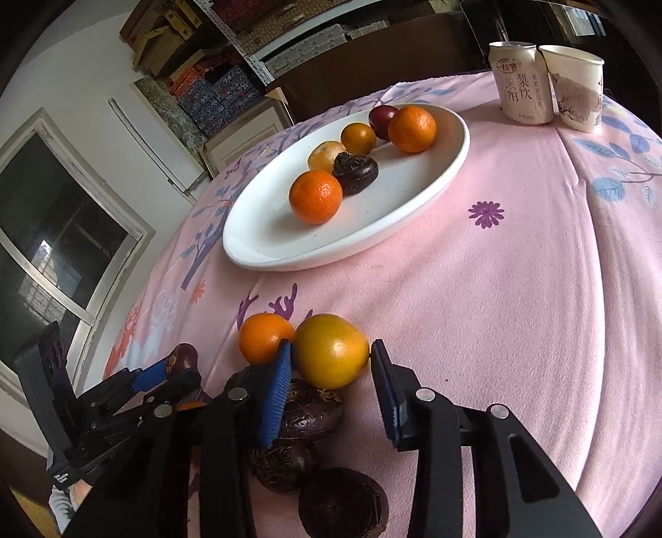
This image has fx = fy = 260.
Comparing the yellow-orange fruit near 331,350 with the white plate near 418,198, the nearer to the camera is the yellow-orange fruit.
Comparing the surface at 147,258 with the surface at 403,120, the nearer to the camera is the surface at 403,120.
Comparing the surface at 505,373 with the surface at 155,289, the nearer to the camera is the surface at 505,373.
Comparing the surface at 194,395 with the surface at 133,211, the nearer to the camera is the surface at 194,395.
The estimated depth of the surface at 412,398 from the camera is 0.075 metres.
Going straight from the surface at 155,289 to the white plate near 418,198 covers 0.422 metres.
